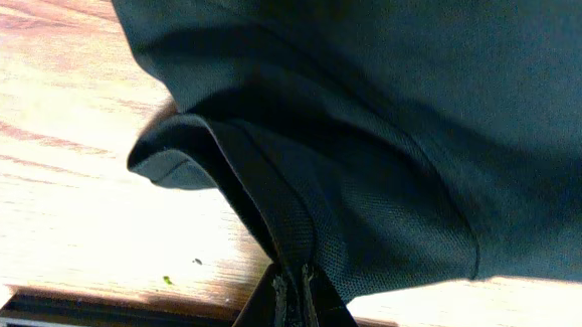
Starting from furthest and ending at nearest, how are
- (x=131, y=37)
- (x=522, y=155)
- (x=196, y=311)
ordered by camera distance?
(x=196, y=311) → (x=522, y=155) → (x=131, y=37)

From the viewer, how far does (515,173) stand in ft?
0.58

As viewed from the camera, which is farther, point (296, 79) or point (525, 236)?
point (525, 236)

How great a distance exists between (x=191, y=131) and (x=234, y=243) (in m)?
0.09

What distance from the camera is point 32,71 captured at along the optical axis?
0.544ft

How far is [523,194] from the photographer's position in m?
0.18

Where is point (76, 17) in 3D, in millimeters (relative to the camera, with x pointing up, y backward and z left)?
(68, -152, 100)

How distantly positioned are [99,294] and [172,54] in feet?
0.65

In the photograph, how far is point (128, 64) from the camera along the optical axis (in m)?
0.16

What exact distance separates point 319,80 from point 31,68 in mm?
145

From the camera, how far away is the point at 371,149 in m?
0.17

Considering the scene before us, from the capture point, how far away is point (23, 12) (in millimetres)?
152

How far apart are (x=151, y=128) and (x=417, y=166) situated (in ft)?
0.48

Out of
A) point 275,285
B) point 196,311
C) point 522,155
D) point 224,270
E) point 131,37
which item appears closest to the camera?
point 275,285

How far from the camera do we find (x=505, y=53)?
0.15 meters

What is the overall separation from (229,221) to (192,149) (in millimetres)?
65

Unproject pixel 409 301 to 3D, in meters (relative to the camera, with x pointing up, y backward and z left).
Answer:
(-0.102, -0.239, -0.088)

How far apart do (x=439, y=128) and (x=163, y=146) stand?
14.3 centimetres

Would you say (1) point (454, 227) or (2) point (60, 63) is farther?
(1) point (454, 227)

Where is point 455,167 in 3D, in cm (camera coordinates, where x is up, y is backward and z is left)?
(-0.2, -17.6, -9.0)

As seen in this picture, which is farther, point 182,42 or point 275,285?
point 182,42

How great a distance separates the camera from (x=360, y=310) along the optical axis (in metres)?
0.25

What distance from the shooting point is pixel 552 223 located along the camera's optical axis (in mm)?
187
